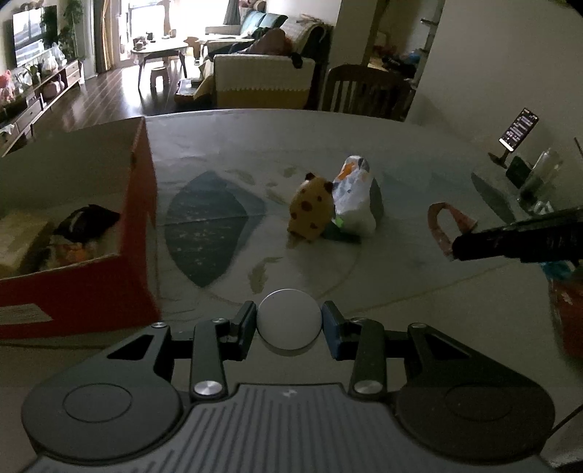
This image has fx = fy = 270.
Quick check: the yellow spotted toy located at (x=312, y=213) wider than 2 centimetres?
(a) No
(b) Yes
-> b
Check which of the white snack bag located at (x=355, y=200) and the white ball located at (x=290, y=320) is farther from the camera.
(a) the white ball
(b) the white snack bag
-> b
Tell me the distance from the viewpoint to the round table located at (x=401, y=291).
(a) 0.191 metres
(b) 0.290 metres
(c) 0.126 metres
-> b
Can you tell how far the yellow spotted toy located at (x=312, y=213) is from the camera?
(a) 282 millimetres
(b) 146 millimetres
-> a
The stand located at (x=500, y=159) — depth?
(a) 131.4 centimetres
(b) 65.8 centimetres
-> b
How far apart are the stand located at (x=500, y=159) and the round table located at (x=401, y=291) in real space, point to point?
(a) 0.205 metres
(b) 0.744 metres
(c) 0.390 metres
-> b
